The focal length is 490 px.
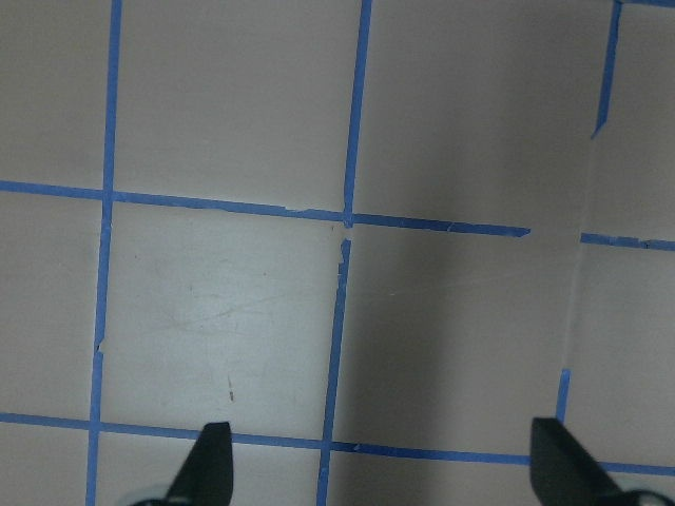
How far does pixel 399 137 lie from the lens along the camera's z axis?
48.2 centimetres

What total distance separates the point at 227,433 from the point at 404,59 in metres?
0.422

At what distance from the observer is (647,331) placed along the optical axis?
50.4cm

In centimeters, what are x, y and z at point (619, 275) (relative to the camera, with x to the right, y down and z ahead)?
(28.5, 2.1, 49.8)

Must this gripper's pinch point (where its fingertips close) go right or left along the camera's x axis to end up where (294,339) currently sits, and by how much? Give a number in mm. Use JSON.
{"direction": "left", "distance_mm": 59}

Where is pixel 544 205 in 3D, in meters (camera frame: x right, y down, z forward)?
(0.205, -0.050, 0.490)

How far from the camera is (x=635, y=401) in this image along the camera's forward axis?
20.12 inches

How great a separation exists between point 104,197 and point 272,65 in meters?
0.210

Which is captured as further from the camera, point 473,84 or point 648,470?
point 648,470

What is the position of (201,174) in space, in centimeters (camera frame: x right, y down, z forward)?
(-13.7, -8.0, 48.3)

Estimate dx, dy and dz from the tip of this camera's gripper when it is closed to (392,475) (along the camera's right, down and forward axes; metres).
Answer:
(0.043, 0.175, 0.355)

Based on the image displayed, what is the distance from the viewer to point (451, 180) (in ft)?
1.597

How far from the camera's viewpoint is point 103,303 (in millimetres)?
494

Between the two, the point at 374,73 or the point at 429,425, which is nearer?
the point at 374,73

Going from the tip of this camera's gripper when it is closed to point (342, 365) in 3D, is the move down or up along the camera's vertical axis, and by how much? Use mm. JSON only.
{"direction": "down", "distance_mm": 56}

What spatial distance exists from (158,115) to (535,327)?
0.433 m

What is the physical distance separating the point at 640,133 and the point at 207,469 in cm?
52.2

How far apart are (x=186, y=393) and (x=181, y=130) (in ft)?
0.874

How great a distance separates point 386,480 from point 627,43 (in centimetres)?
50.3

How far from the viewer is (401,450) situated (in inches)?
20.17

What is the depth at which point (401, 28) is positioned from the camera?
473mm

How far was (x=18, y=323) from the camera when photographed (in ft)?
1.622

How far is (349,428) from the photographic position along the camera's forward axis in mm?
509

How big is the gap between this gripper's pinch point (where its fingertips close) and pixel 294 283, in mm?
341
